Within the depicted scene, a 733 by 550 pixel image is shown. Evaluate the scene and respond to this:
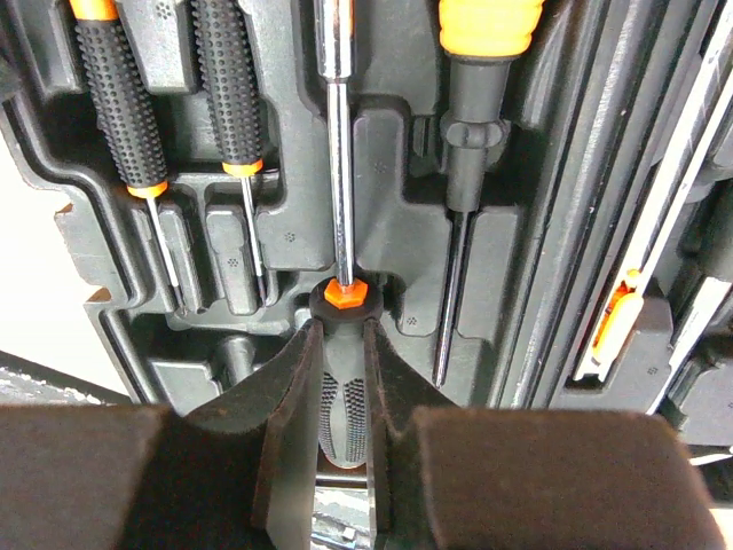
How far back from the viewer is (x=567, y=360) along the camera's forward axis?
147mm

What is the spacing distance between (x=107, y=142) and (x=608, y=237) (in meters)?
0.143

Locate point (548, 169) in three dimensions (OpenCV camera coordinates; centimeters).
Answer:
(4.7, -2.6, 11.2)

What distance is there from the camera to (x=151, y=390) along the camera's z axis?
0.175 metres

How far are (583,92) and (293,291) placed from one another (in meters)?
0.109

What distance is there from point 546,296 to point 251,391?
91mm

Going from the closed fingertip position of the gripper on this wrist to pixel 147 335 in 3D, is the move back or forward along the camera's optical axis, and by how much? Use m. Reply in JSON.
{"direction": "forward", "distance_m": 0.019}

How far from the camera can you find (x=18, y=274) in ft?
0.581

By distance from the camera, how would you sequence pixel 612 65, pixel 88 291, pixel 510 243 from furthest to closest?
1. pixel 88 291
2. pixel 510 243
3. pixel 612 65

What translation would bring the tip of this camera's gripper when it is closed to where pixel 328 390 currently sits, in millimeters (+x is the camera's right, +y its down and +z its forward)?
(-7, 24, 15)

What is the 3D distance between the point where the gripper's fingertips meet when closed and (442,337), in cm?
3.4

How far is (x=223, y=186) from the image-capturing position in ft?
0.434

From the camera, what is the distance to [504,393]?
164 millimetres

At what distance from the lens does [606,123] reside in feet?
0.337

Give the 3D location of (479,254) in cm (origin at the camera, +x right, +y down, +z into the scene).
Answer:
(3.4, -0.5, 13.1)

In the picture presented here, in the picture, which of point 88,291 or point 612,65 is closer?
point 612,65

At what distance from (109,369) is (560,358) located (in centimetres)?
19.9

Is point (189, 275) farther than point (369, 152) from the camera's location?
Yes

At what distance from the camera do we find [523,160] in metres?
0.120

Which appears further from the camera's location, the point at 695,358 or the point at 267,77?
the point at 695,358

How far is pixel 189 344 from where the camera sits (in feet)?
0.576

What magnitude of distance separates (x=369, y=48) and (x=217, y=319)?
11.5 centimetres

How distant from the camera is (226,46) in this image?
0.100 meters

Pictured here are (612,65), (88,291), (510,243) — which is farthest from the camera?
(88,291)

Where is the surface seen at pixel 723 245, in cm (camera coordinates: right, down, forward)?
(10.5, -0.8, 12.9)

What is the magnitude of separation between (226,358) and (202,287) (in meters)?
0.042

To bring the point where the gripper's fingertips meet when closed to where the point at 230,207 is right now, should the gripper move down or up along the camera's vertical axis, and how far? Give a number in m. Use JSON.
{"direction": "up", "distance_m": 0.038}
